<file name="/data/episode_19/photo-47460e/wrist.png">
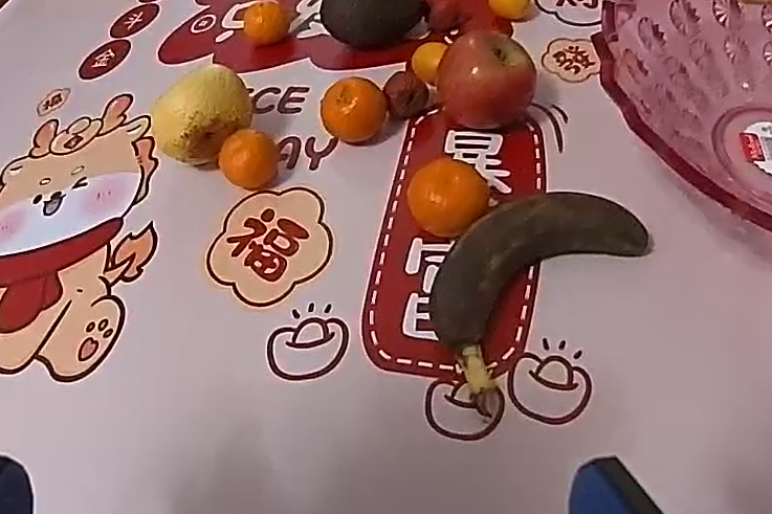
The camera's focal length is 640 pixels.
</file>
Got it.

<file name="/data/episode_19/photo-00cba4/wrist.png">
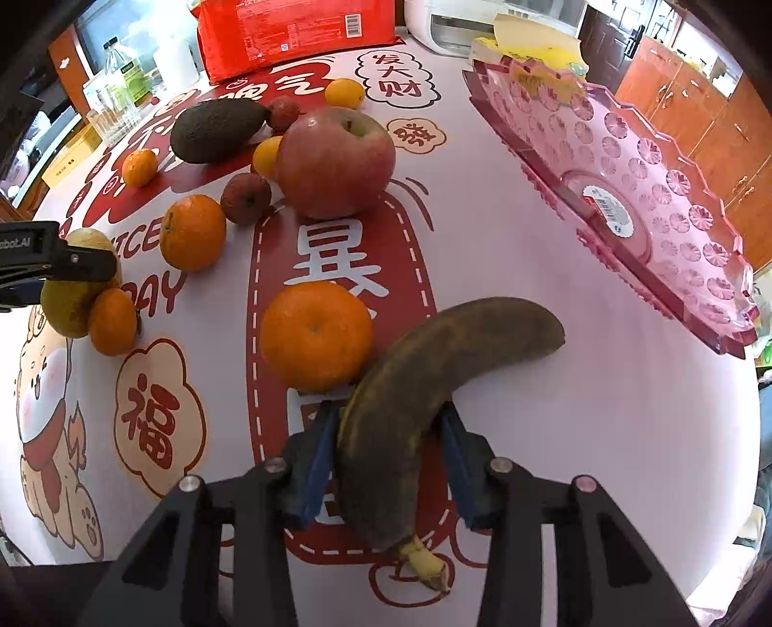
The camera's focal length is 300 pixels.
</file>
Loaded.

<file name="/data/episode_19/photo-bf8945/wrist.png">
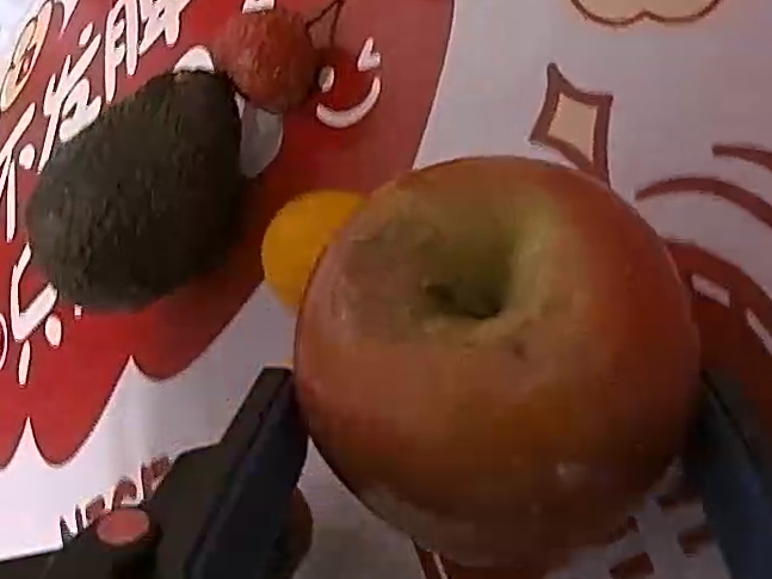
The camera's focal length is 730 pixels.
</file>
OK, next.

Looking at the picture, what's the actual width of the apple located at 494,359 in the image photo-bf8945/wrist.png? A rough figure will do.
about 61 mm
